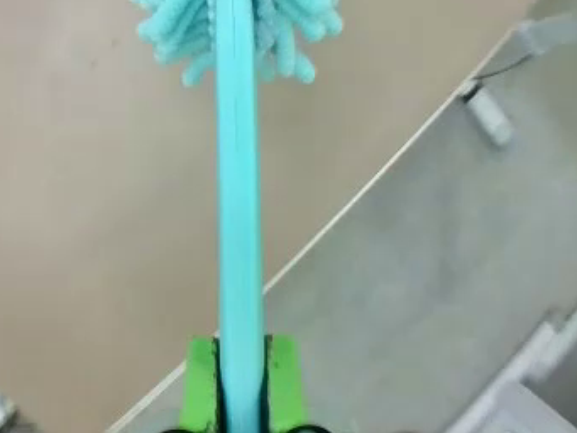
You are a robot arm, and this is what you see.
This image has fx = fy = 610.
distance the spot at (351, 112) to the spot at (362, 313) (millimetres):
1047
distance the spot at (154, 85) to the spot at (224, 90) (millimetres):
340
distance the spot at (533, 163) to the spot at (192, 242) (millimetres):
1253
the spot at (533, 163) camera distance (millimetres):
1496
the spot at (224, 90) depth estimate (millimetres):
138
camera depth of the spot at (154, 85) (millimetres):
458
